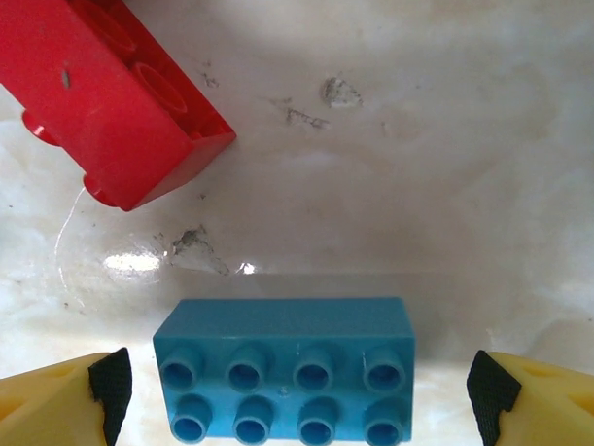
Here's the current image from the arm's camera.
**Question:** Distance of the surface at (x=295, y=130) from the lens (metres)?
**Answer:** ~0.094 m.

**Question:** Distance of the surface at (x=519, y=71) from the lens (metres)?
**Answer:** ~0.086 m.

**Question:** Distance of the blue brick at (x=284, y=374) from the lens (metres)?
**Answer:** ~0.094 m.

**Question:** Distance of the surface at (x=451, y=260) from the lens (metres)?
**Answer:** ~0.100 m.

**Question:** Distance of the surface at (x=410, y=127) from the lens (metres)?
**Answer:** ~0.092 m.

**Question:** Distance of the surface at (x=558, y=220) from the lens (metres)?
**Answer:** ~0.095 m.

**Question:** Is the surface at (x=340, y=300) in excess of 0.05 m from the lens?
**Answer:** Yes.

